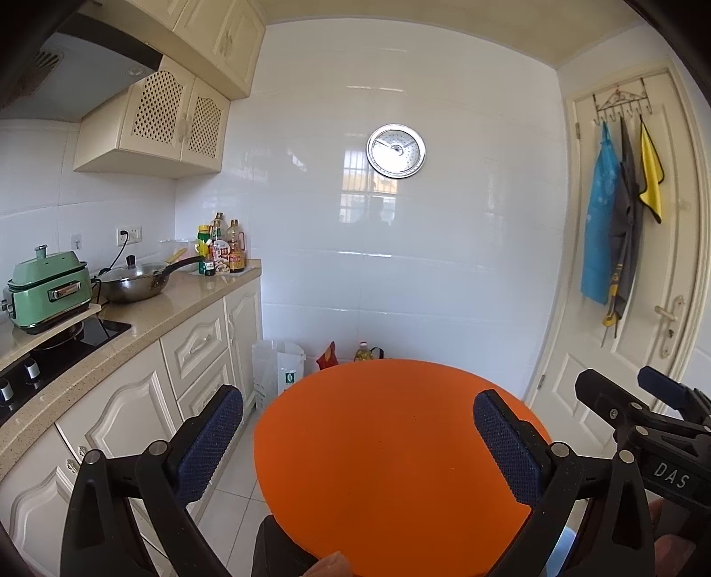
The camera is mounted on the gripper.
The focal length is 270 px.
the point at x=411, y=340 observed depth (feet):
5
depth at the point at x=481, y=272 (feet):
5
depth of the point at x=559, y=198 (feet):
4
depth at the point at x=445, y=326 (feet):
5
